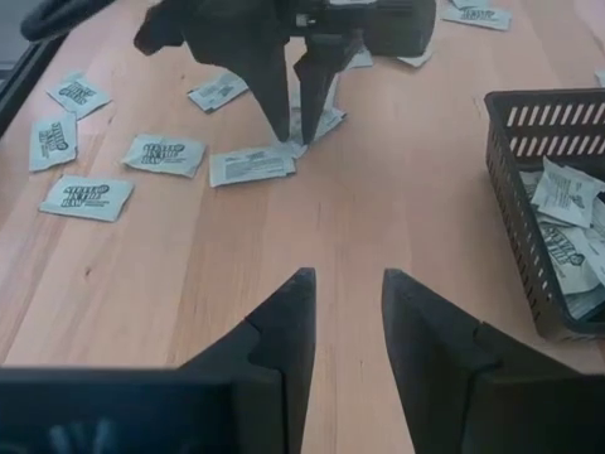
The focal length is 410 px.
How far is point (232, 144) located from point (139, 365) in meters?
0.174

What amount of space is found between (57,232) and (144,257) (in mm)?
70

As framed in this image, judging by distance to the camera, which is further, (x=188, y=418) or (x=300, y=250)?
(x=300, y=250)

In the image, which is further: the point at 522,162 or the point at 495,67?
the point at 495,67

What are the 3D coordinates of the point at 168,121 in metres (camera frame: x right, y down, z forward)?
(-0.112, -0.088, 0.342)

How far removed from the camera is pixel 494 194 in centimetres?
27.5

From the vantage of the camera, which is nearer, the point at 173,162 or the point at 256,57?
the point at 256,57

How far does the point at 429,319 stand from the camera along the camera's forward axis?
0.245 feet

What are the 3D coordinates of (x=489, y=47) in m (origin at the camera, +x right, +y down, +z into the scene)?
(0.173, -0.166, 0.370)

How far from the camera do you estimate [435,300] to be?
8.4cm

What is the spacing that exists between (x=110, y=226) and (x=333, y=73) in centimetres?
18.3

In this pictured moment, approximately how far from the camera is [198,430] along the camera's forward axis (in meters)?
0.035

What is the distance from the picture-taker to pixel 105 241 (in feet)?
0.907

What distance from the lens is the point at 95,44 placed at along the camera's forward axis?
0.419m

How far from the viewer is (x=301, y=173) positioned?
0.299m

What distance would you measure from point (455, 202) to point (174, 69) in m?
0.282

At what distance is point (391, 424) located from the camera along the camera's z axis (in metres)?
0.202
